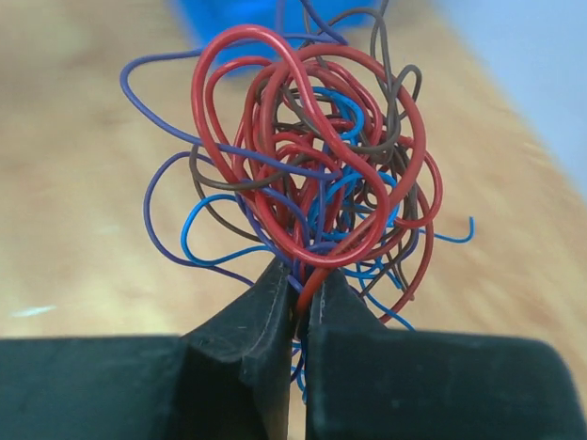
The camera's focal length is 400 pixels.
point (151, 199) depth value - 17.8 in
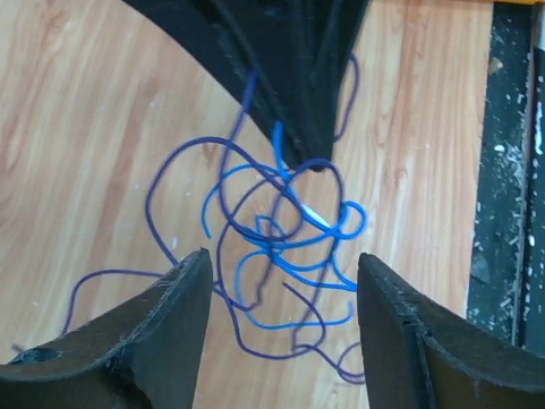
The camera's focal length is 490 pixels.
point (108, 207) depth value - 14.7 in
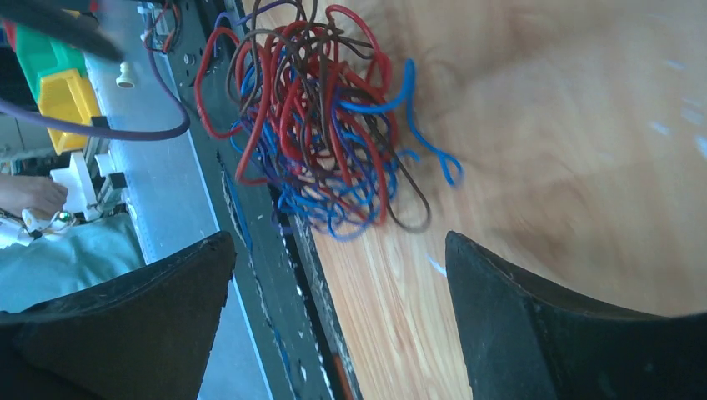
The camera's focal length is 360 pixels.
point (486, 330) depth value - 3.9 in
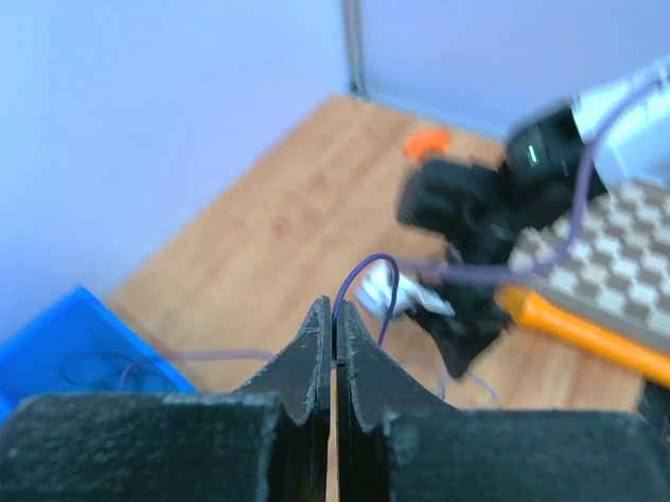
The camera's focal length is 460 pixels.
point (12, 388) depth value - 21.8 in
